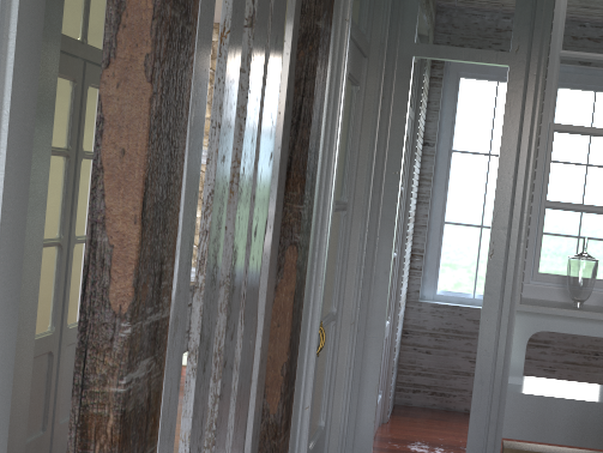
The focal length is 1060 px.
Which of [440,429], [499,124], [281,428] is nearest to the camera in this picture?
[281,428]

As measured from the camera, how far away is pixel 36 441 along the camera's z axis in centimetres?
529

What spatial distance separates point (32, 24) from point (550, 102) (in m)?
3.07

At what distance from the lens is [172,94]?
4.68 ft

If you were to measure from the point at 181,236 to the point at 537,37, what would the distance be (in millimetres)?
2699

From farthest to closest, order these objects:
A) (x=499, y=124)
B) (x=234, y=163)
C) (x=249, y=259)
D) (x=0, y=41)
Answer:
(x=499, y=124) > (x=249, y=259) > (x=234, y=163) > (x=0, y=41)

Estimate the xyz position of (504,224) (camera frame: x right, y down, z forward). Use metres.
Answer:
(0.79, -0.01, 4.12)

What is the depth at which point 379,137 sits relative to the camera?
4.17 m

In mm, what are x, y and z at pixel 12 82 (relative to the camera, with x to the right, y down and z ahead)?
(-438, -220, 1685)

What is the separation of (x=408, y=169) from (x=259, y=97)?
500 centimetres

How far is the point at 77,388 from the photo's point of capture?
4.49ft

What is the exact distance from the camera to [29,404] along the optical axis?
4898mm

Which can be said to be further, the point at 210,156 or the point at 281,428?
the point at 281,428

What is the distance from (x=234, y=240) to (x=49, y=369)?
3542 millimetres

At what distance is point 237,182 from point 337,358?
2.09 metres

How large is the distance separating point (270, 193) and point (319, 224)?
0.44 metres

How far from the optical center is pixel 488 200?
7981 mm

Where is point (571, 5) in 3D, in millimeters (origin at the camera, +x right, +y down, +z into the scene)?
(1134, -933, 4407)

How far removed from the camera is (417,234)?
7.92 metres

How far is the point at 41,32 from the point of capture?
177 cm

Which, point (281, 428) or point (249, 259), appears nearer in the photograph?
point (249, 259)

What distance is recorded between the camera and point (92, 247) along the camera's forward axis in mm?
1360

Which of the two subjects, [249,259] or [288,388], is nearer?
[249,259]
